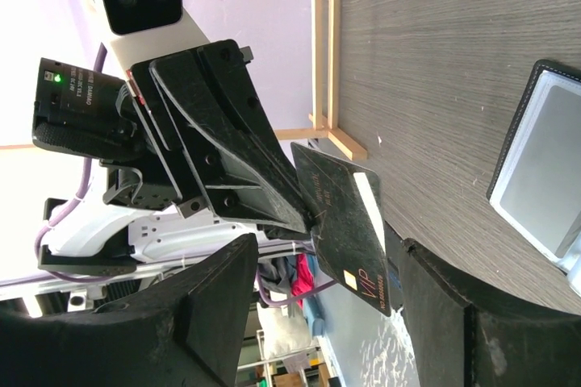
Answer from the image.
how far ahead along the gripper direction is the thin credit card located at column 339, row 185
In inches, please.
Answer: ~0.7 in
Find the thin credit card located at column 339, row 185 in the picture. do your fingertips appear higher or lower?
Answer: lower
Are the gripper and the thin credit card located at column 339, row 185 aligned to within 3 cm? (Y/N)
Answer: Y
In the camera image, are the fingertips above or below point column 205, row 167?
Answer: below
